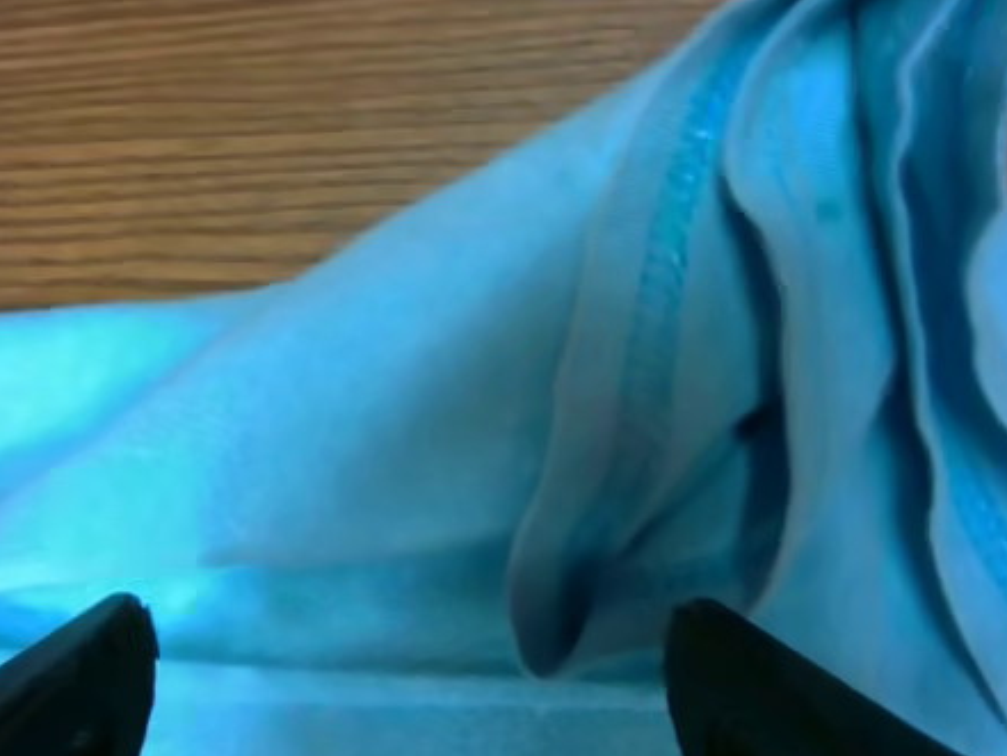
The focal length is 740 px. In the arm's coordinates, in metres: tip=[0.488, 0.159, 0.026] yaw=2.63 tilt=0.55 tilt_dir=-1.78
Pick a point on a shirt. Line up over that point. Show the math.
Shirt: at (599, 414)
Spot straight below the gripper: (437, 593)
Gap right in the picture ≈ 0.026 m
Gap up in the picture ≈ 0.029 m
Picture right, in the arm's axes = (cos(yaw), sin(yaw)) = (cos(2.63), sin(2.63)) = (-0.872, 0.490)
Picture up, in the arm's axes = (-sin(yaw), cos(yaw)) = (-0.490, -0.872)
Move = gap right × picture right + gap up × picture up = 0.026 × (-0.872, 0.490) + 0.029 × (-0.490, -0.872) = (-0.037, -0.013) m
Goal = tip + move = (0.488, 0.159) + (-0.037, -0.013) = (0.451, 0.146) m
Length of the move = √((-0.037)² + (-0.013)²) = 0.039 m
Lined up to begin with (within 0.02 m)? 0.039 ≥ 0.02, so no
